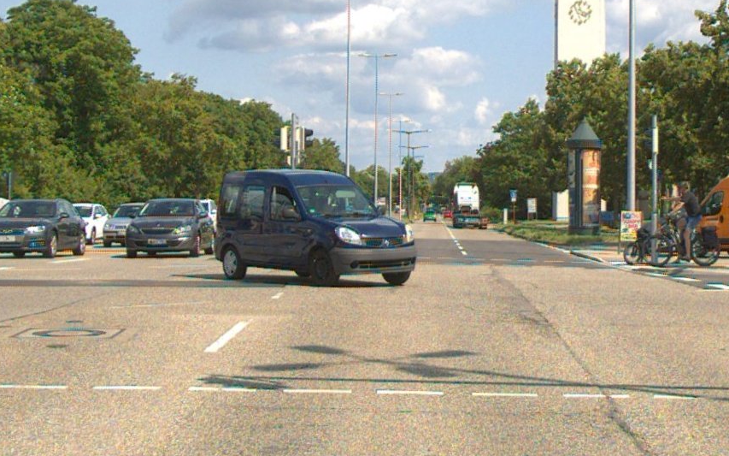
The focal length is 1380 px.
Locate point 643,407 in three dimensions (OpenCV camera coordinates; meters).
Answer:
(1.95, 1.20, 9.63)

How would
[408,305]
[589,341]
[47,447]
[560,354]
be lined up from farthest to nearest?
[408,305], [589,341], [560,354], [47,447]

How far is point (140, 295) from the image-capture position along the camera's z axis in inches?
759

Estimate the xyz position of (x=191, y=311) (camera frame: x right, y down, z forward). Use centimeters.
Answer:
(-205, 95, 1659)

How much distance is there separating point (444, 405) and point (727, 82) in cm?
4491

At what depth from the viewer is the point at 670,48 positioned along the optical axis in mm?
64436

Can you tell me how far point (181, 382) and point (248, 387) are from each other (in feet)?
1.72

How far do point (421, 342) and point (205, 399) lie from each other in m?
3.99

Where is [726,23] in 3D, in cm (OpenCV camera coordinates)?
(1458, -782, 5462)

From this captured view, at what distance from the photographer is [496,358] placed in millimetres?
12457

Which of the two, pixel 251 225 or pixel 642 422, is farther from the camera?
pixel 251 225

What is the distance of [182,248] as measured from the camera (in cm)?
3442

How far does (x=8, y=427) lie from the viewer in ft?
28.6

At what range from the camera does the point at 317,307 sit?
17.2 m

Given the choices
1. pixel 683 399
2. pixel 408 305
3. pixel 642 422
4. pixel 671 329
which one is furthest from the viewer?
pixel 408 305

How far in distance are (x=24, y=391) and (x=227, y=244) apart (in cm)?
1323

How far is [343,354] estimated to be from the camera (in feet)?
41.0

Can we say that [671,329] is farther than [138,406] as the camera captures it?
Yes

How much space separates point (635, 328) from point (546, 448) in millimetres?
6847

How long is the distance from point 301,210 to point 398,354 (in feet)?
31.8

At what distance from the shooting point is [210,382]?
1077 cm

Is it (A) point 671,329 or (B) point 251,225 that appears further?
(B) point 251,225

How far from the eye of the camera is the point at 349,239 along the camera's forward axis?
21415mm
